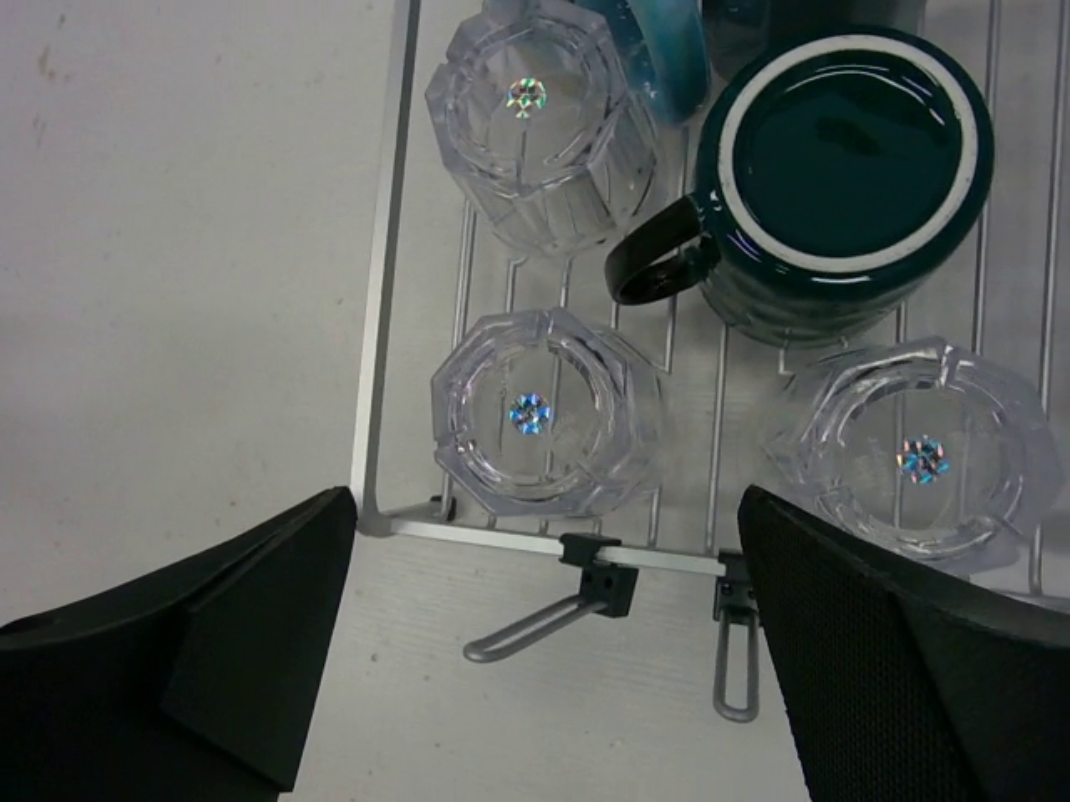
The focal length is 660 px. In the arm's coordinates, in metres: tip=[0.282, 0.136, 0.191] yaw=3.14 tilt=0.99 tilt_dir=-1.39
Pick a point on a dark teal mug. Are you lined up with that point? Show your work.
Dark teal mug: at (848, 149)
Spot straight below the gripper: (591, 485)
Error right in the image ≈ 0.077 m
Error up in the image ≈ 0.097 m
Image right, in the arm's axes = (cos(yaw), sin(yaw)) = (cos(3.14), sin(3.14)) = (-1.000, 0.002)
Image up, in the arm's axes = (-sin(yaw), cos(yaw)) = (-0.002, -1.000)
Move = error right * image right + error up * image up = 0.077 * (-1.000, 0.002) + 0.097 * (-0.002, -1.000) = (-0.077, -0.097) m
Goal = tip + move = (0.282, 0.136) + (-0.077, -0.097) = (0.205, 0.039) m
Length of the move = sqrt((-0.077)^2 + (-0.097)^2) = 0.124 m
Lined up (within 0.02 m)? 0.124 >= 0.02, so no
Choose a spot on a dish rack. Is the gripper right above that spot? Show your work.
Dish rack: at (997, 299)
Spot straight below the gripper: (591, 485)
Error right in the image ≈ 0.157 m
Error up in the image ≈ 0.080 m
Image right, in the arm's axes = (cos(yaw), sin(yaw)) = (cos(3.14), sin(3.14)) = (-1.000, 0.002)
Image up, in the arm's axes = (-sin(yaw), cos(yaw)) = (-0.002, -1.000)
Move = error right * image right + error up * image up = 0.157 * (-1.000, 0.002) + 0.080 * (-0.002, -1.000) = (-0.157, -0.080) m
Goal = tip + move = (0.282, 0.136) + (-0.157, -0.080) = (0.125, 0.056) m
Length of the move = sqrt((-0.157)^2 + (-0.080)^2) = 0.176 m
Lined up (within 0.02 m)? 0.176 >= 0.02, so no
